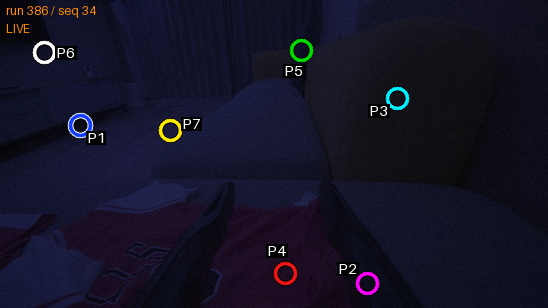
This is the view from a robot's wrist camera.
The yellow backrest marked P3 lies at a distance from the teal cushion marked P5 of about 1434 mm.
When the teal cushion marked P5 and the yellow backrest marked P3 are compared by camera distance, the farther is the teal cushion.
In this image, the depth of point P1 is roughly 2432 mm.
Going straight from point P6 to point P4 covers 3308 mm.
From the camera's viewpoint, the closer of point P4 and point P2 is point P2.
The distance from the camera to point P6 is 2053 mm.
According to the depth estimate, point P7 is 2060 mm from the camera.
